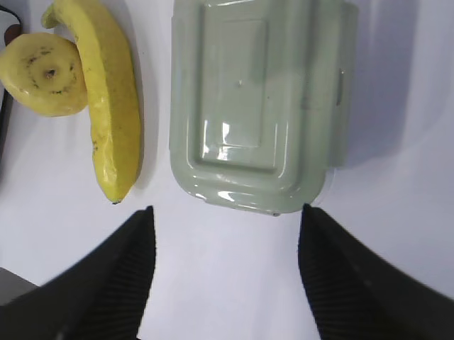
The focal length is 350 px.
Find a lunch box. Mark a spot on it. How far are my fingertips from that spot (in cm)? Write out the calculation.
Where the fingertips would meet: pixel (225, 229), depth ≈ 12.1 cm
Lunch box: pixel (258, 107), depth ≈ 18.9 cm
Ahead = object depth − fingertip depth = 18.9 − 12.1 = 6.8 cm
Right of the fingertips ≈ 1.7 cm
Down from the fingertips ≈ -5.2 cm
Straight-line distance = √(ahead² + right² + down²) = √(6.8² + 1.7² + (-5.2)²) = 8.7 cm
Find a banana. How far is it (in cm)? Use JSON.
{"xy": [107, 107], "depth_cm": 27.3}
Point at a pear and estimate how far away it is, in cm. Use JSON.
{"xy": [43, 74], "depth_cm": 27.6}
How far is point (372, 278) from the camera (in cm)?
7.7
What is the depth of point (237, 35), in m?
0.191
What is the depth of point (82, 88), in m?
0.291
